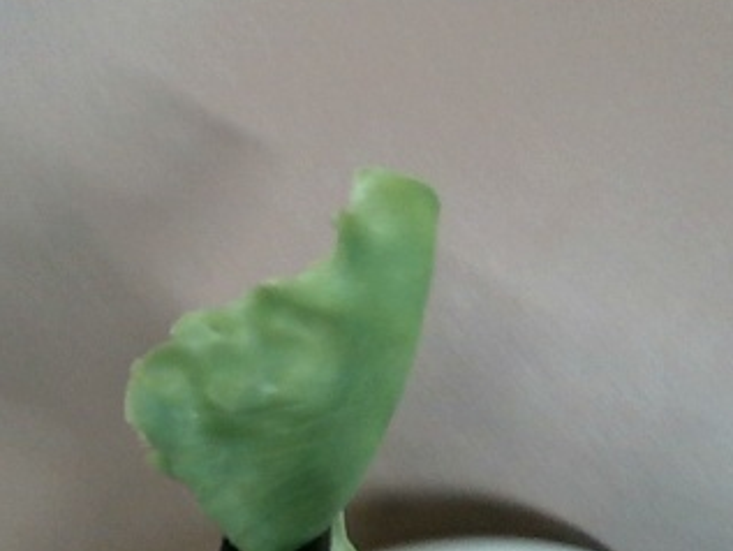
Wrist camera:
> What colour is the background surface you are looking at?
The background surface is a pinkish grey.
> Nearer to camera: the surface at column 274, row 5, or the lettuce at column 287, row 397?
The lettuce at column 287, row 397 is closer.
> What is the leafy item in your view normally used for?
Eating, such as in salads or sandwiches.
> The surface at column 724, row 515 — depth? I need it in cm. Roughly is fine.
25 centimetres or so.
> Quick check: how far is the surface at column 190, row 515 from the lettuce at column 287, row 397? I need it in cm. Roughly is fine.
Somewhere around 11 centimetres.
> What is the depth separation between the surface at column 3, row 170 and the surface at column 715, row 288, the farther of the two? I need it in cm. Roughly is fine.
3 centimetres farther.
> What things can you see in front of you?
I can see a piece of leafy lettuce, a plain surface behind it, and the pale curved edge of something at the bottom.
